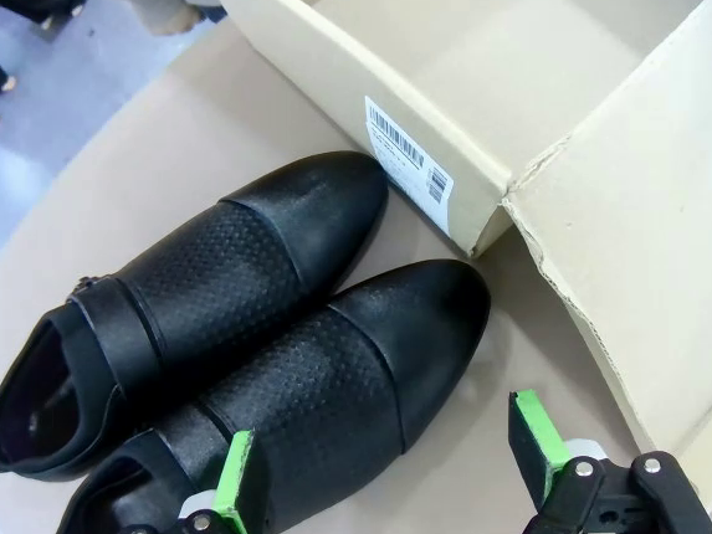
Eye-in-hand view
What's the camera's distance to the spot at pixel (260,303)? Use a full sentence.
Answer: In camera coordinates, the spot at pixel (260,303) has a depth of 21.0 cm.
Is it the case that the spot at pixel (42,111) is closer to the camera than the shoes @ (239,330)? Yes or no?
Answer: No.
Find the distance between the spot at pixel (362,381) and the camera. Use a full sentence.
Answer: From where the picture was taken, the spot at pixel (362,381) is about 20.3 cm away.
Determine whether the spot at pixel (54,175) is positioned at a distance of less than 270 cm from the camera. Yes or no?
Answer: Yes.
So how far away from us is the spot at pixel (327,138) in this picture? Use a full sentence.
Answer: The spot at pixel (327,138) has a depth from the camera of 27.3 cm.
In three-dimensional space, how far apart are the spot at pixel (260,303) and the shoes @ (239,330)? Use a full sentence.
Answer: The vector from the spot at pixel (260,303) to the shoes @ (239,330) has a length of 1.6 cm.
